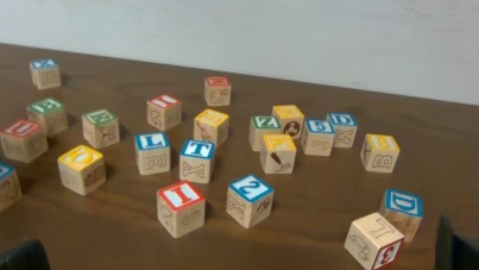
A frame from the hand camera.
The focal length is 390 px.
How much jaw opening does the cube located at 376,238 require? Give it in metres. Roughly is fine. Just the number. 0.04
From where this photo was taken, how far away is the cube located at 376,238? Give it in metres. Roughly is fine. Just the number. 0.30
